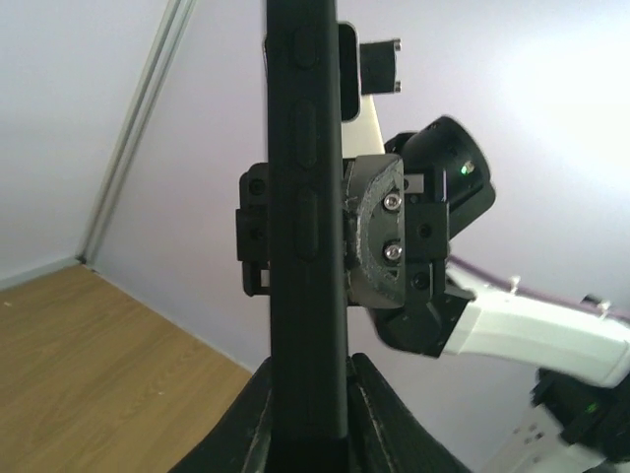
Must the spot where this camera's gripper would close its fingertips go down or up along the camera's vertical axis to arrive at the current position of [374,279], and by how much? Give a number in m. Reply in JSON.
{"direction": "up", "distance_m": 0.020}

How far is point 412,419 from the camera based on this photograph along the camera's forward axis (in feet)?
0.21

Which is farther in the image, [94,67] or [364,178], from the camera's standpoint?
[94,67]

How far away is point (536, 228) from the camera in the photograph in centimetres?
64.5

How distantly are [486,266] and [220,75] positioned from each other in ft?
1.92

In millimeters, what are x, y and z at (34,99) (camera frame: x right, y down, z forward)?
(-388, -197, 532)

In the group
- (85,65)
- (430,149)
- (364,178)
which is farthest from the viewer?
(85,65)

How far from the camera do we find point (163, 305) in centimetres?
81.9

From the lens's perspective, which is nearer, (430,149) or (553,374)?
(430,149)

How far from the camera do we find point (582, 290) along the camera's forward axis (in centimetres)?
65.4

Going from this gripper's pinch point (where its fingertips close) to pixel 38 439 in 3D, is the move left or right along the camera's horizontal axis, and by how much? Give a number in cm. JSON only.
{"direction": "left", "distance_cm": 32.8}

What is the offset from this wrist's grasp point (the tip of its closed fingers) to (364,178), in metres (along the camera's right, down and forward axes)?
(0.017, -0.055, 0.038)

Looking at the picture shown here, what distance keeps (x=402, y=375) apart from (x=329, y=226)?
2.520ft

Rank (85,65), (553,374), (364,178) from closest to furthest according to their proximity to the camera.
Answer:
(364,178), (553,374), (85,65)

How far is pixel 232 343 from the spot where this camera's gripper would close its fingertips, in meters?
0.75

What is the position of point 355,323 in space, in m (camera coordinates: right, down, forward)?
(0.082, 0.161, 0.751)

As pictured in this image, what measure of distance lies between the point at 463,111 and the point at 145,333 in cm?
67.0

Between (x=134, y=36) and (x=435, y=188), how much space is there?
2.145 feet

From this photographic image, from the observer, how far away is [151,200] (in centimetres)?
77.3

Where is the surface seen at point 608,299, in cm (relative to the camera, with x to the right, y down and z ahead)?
(50.2, 9.9, 64.9)

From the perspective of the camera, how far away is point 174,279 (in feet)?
2.63

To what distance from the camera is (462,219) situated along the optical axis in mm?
272

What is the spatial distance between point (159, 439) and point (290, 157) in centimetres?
59.0

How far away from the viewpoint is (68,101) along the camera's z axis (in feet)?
1.92

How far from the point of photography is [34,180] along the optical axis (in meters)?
0.61

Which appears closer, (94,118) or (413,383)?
(94,118)

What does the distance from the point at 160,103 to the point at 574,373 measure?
75.0cm
